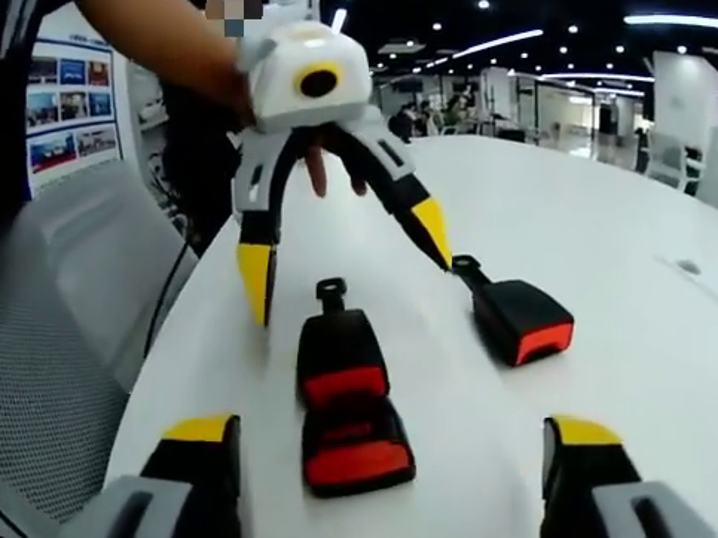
- What's the distance to point (586, 88) from the camera position? A rough figure will do. Spell it out.
- Three hundred ninety-nine centimetres
- Do you think point (555, 141) or point (434, 504) is closer to the camera?
- Point (434, 504)
- Nearer to camera: point (125, 174), or point (471, 471)?
- Point (471, 471)
- At what distance from the camera does point (321, 440) appear? A rough figure will do. Spell it out.
- Twelve centimetres
- How far is point (471, 471) away from point (586, 88)? A rough figure will do. Spell it out.
- Six hundred sixty-six centimetres
